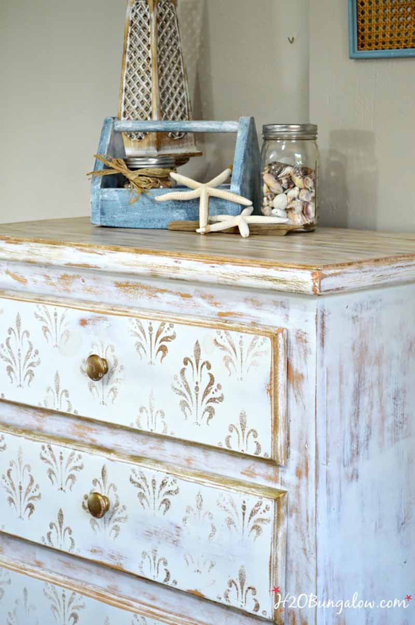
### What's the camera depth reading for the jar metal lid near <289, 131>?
204 cm

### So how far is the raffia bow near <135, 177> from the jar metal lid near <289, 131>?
27 cm

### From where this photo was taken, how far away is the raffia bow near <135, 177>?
213 cm

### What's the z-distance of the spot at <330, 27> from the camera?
215 cm

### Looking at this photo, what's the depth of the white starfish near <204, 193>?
204 cm

